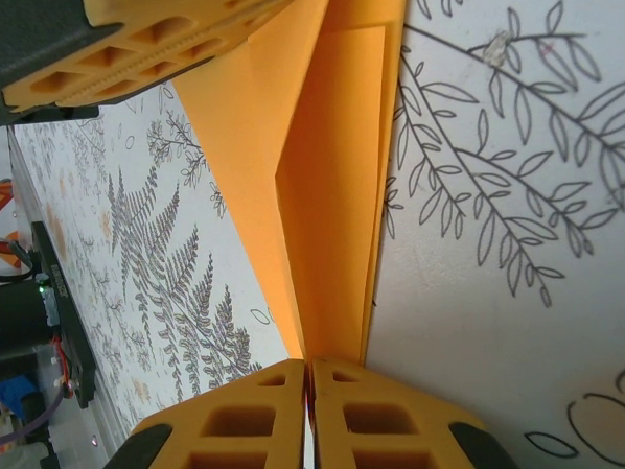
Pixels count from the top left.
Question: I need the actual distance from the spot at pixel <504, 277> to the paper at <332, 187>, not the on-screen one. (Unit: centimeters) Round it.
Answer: 4cm.

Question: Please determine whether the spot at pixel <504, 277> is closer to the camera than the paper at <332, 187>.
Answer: Yes.

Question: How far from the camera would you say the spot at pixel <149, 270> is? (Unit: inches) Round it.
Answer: 7in.

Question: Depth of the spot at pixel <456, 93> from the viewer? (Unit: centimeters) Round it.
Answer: 6cm.

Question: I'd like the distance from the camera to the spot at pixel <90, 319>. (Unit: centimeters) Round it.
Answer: 31cm.

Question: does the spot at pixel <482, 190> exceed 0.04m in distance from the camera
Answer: Yes.

